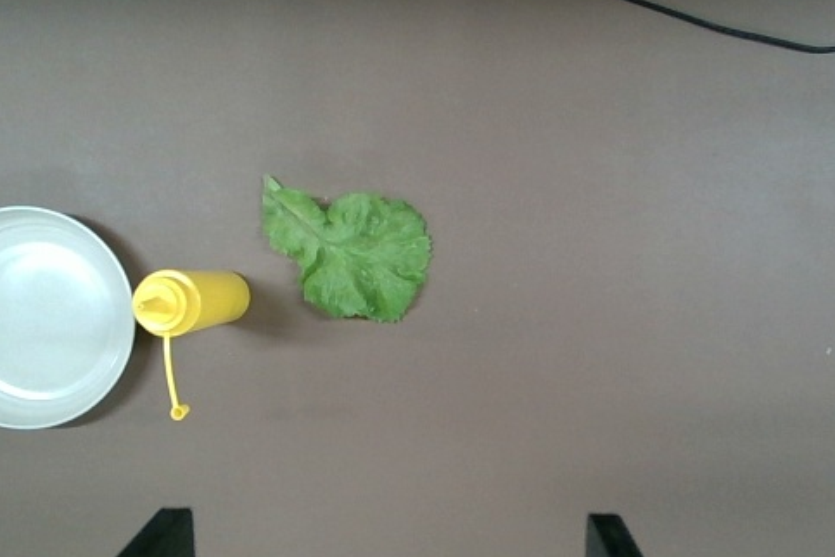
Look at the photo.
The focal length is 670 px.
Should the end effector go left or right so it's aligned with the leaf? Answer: left
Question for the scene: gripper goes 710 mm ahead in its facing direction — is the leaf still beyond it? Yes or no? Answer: no
